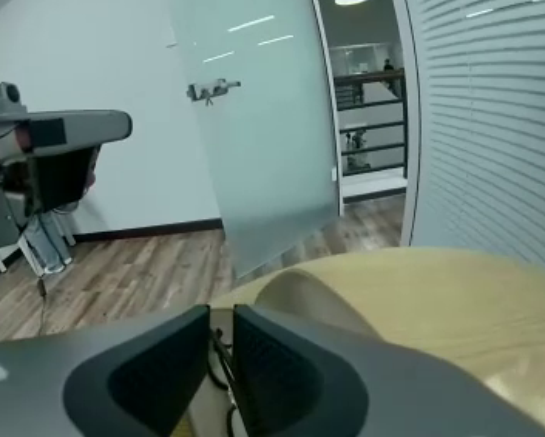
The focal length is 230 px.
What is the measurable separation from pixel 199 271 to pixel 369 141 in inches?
65.47

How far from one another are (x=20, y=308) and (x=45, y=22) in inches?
89.70

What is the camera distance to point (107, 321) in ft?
3.475

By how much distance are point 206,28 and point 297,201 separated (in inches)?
41.61

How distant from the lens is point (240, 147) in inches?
42.13

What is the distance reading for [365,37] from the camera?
7.173ft

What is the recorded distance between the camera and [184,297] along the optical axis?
4.040ft

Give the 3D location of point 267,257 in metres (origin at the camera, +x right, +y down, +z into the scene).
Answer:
(-0.025, 0.235, 1.430)

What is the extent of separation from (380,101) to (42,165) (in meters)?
2.053

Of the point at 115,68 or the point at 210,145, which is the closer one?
the point at 210,145

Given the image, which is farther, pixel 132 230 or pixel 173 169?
pixel 132 230

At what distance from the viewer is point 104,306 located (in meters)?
1.162

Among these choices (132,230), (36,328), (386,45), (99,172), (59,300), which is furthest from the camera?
(386,45)

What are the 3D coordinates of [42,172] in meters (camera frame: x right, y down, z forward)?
(-0.184, -0.034, 0.130)

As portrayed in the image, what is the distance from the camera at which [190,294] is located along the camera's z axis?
1.253 m

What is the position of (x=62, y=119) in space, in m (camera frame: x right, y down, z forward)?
(-0.141, -0.066, 0.110)

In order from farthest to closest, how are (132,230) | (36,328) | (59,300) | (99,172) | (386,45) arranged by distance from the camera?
(386,45) > (132,230) > (99,172) > (59,300) > (36,328)

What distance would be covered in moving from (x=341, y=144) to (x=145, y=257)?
178.9 centimetres

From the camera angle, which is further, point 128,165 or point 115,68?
point 128,165

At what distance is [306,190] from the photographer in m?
1.483

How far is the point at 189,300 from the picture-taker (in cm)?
121.3

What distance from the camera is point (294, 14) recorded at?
104.0cm

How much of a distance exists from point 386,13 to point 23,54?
4000mm
